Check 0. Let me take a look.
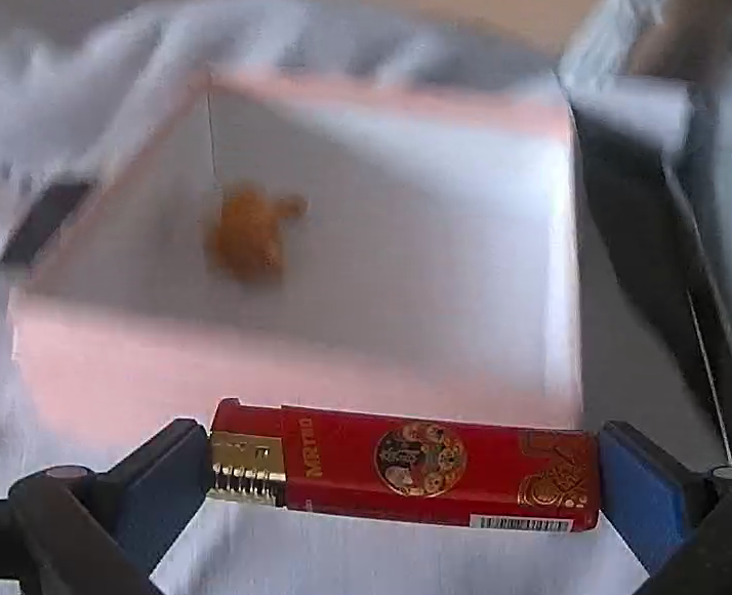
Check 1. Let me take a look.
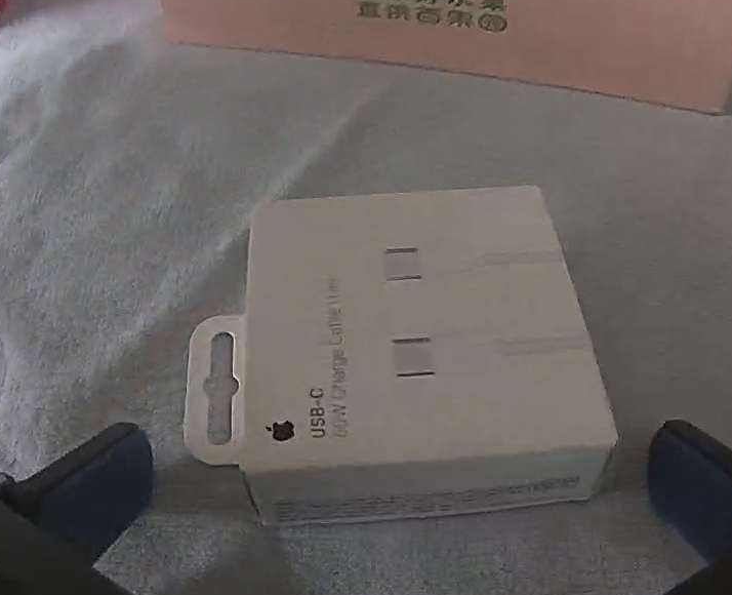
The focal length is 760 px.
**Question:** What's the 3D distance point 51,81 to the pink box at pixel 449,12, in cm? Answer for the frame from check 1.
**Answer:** 14.5

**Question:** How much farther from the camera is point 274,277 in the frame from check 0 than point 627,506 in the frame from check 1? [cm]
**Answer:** 21.8

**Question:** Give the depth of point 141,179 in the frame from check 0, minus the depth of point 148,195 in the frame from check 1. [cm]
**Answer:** 12.5

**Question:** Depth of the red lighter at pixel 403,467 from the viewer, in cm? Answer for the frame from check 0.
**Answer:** 12.4

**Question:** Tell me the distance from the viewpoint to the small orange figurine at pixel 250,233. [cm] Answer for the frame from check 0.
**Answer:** 35.2

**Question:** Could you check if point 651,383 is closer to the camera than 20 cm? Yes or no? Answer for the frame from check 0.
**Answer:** no

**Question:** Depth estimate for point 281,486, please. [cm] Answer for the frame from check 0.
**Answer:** 12.4

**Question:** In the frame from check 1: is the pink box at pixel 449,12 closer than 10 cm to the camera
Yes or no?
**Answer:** no

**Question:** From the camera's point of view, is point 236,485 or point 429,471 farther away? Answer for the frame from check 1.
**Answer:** point 236,485

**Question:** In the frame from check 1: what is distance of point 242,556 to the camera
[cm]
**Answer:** 14.1

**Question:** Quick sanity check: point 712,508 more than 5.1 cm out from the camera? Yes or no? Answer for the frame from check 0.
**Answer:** yes

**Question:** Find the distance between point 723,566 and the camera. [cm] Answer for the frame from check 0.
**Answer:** 7.0

